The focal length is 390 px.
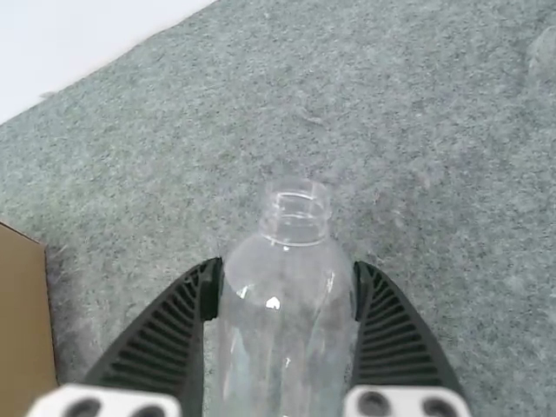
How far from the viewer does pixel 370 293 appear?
0.117 m

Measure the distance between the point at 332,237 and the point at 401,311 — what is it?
0.449 feet

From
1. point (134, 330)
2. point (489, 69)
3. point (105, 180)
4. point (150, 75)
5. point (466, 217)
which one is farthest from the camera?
point (150, 75)

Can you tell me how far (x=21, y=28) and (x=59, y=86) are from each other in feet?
0.211

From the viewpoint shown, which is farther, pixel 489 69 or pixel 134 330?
pixel 489 69

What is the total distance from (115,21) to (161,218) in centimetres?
24.3

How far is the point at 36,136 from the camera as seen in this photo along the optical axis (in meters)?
0.380

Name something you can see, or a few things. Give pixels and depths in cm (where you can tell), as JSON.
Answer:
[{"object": "open clear bottle", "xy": [295, 213]}, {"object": "box", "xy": [17, 304], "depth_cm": 24.1}]

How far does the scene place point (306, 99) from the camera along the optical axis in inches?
12.07

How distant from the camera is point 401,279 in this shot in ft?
0.722

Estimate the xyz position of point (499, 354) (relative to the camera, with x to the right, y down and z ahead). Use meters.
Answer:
(0.103, 0.070, 0.191)

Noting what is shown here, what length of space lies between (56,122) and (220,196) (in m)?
0.215

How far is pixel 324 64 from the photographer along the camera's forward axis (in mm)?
319

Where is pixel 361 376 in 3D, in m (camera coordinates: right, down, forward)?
(0.016, 0.036, 0.085)

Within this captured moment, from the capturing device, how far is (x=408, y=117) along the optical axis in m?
0.272

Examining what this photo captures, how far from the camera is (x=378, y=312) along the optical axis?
0.108 meters

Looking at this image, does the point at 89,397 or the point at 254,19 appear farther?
the point at 254,19

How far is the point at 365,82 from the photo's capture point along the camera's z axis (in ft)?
0.980
